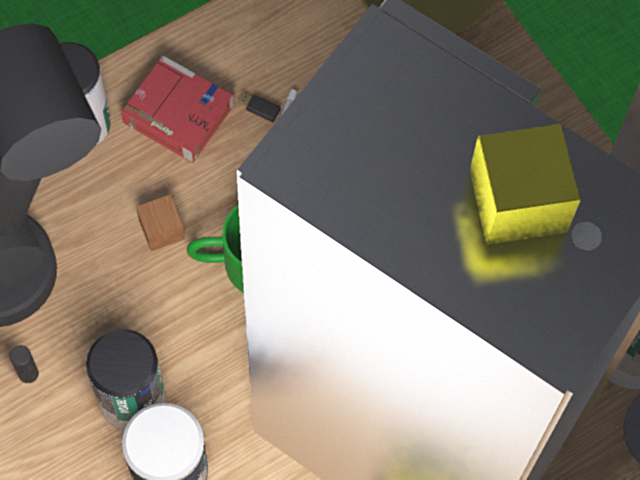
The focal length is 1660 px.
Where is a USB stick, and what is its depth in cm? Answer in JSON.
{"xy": [260, 106], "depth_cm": 175.9}
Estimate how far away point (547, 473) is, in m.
1.62
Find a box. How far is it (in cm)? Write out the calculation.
Position in the image: (177, 109)
Endpoints: (139, 86), (215, 130)
Size in pixels = sqrt((215 - 139)^2 + (130 - 86)^2) = 88 px
Actual size ≈ 9.3 cm
Distance from the camera = focal length * actual size / size in pixels = 1660 * 9.3 / 88 = 175.4 cm
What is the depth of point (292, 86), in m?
1.78
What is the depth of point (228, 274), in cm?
168.4
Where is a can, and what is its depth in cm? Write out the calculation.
Position in the image: (165, 445)
Endpoints: (123, 441), (203, 441)
Size in pixels = 203 - 123 = 80 px
Actual size ≈ 7.3 cm
Distance from the camera = focal length * actual size / size in pixels = 1660 * 7.3 / 80 = 151.5 cm
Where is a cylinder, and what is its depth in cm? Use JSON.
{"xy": [24, 364], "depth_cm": 159.5}
